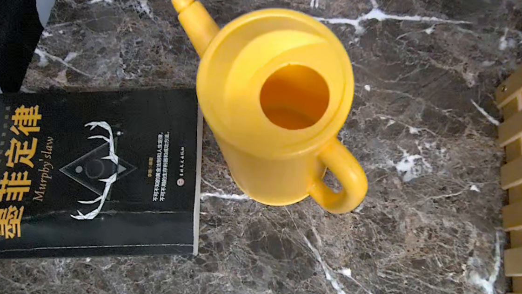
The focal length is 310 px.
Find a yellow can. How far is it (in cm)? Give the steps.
Position in the image: (277, 70)
Edges: (204, 116), (353, 77)
Apparent size = √((353 - 204)² + (116 - 77)²) = 154 px
Real size ≈ 9.0 cm
Depth = focal length × real size / apparent size = 310 × 9.0 / 154 = 18.1 cm
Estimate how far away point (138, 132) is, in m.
0.29
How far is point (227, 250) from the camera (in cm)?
27.9
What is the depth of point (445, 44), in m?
0.33
